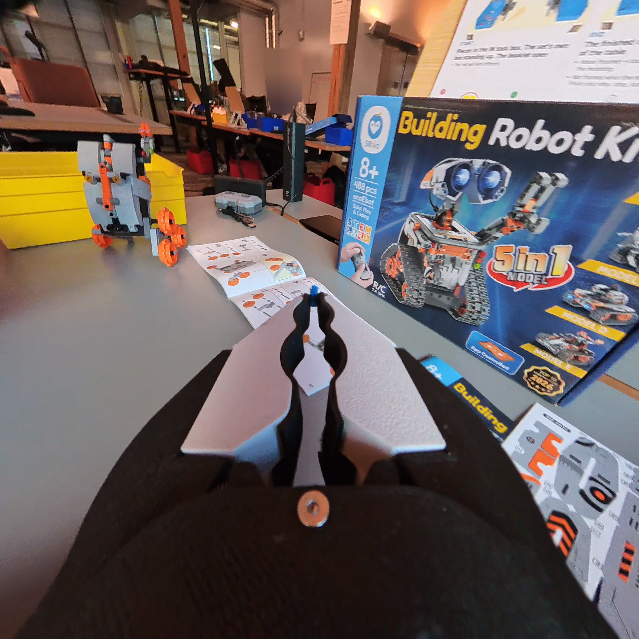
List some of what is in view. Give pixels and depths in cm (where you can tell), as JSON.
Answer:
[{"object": "instruction booklet", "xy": [254, 266], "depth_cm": 40.3}, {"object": "small blue pin", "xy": [314, 294]}]

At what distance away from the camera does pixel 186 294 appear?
14.16 inches

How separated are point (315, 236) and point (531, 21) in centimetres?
38.8

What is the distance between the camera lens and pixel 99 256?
419 mm

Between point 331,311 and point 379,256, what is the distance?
0.269 meters

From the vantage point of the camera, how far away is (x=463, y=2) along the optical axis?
0.333 m

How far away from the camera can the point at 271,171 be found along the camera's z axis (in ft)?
11.298

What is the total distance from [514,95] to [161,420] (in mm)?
447

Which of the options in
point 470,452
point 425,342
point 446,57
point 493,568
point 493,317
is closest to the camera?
point 493,568

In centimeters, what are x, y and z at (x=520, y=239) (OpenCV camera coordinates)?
(17.2, -6.8, 23.2)

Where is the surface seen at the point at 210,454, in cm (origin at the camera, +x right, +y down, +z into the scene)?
(-2.5, 3.1, 6.3)

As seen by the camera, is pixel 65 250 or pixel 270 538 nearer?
pixel 270 538

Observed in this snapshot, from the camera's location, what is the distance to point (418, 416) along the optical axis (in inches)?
2.83

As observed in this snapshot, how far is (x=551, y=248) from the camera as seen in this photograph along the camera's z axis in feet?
0.718

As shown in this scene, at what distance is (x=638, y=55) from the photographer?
24.3cm

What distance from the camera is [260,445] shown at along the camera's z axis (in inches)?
2.61

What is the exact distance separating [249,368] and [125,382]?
0.220 metres

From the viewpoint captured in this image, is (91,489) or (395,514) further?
(91,489)
